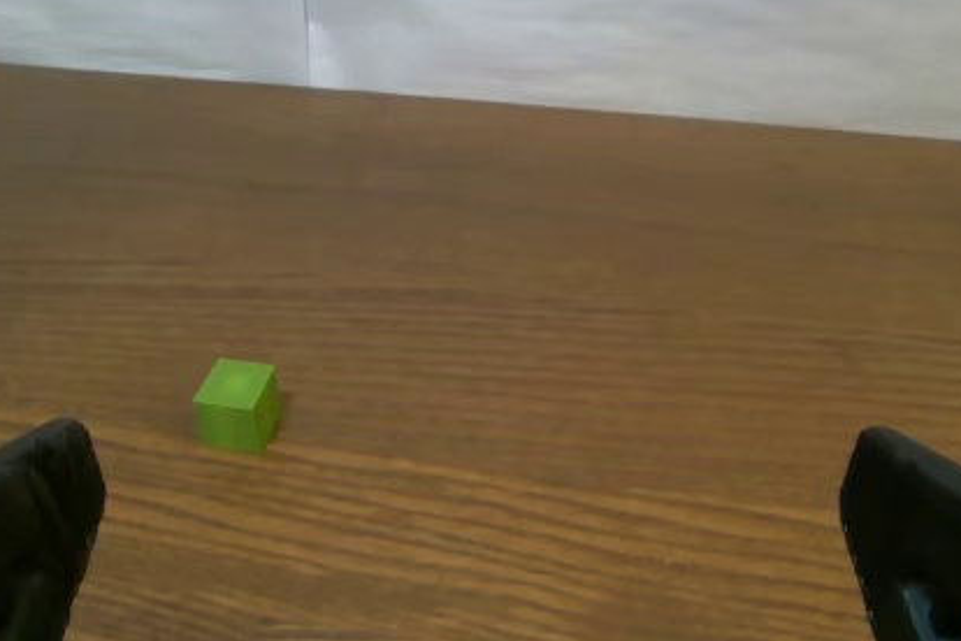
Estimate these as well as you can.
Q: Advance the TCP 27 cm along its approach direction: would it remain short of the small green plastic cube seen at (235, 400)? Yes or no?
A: no
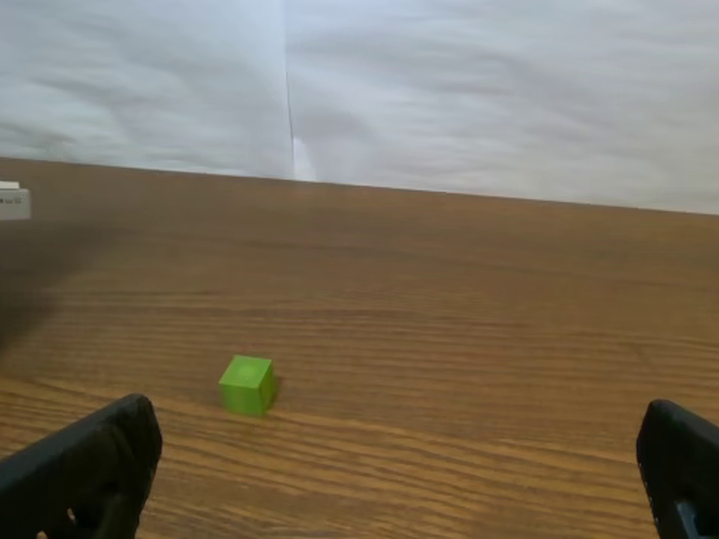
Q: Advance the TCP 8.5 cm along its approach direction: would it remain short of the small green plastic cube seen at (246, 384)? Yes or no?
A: yes
